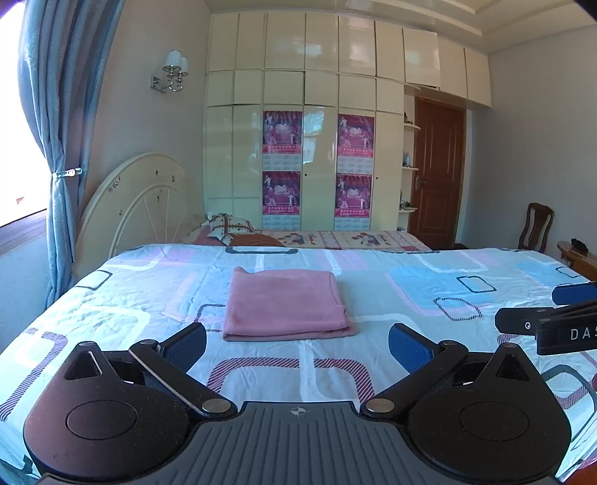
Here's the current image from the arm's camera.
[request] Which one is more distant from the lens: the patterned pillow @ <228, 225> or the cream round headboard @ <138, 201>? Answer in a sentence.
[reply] Seen from the camera, of the patterned pillow @ <228, 225> and the cream round headboard @ <138, 201> the further one is the patterned pillow.
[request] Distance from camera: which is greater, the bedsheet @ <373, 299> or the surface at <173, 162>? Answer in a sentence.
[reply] Of the two, the bedsheet @ <373, 299> and the surface at <173, 162>, the farther is the surface at <173, 162>.
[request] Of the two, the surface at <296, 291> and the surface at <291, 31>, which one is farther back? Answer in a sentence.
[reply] Comparing the surface at <296, 291> with the surface at <291, 31>, the object at greater depth is the surface at <291, 31>.
